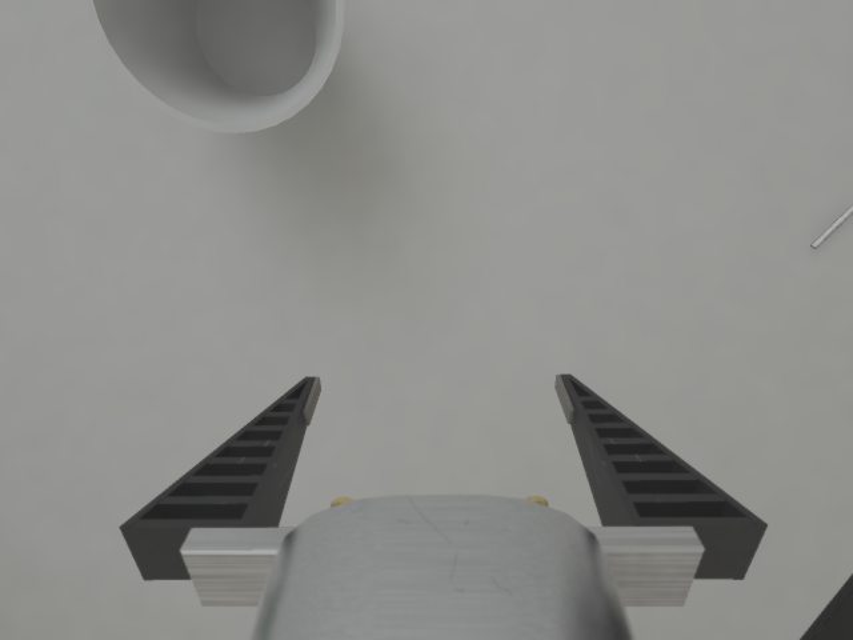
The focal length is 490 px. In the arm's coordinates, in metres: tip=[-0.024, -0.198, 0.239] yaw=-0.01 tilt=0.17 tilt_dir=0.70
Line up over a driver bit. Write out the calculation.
Driver bit: pixel (832, 228)
Spot straight below the gripper: (402, 257)
Gap right in the picture ≈ 0.283 m
Gap up in the picture ≈ 0.008 m
Picture right, in the arm's axes = (cos(yaw), sin(yaw)) = (cos(-0.01), sin(-0.01)) = (1.000, -0.010)
Picture up, in the arm's axes = (-sin(yaw), cos(yaw)) = (0.010, 1.000)
Move = gap right · picture right + gap up · picture up = 0.283 · (1.000, -0.010) + 0.008 · (0.010, 1.000) = (0.283, 0.005) m
Goal = tip + move = (-0.024, -0.198) + (0.283, 0.005) = (0.259, -0.193) m
Length of the move = √(0.283² + 0.005²) = 0.283 m
Lined up before moving (within 0.02 m)? 0.283 ≥ 0.02, so no
